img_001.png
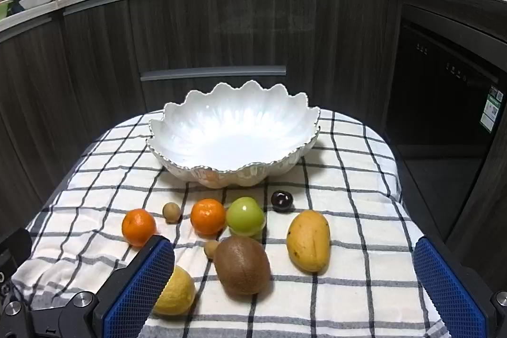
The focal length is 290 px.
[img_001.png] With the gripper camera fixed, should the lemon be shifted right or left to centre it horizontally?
right

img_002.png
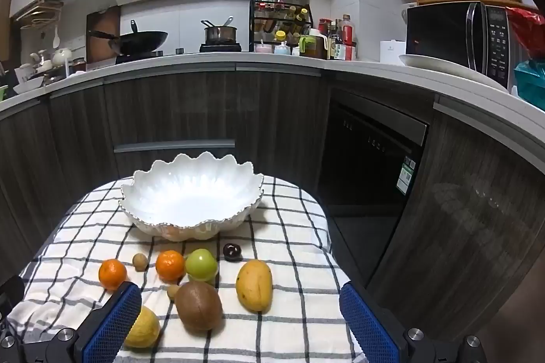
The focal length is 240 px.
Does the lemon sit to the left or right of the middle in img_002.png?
left

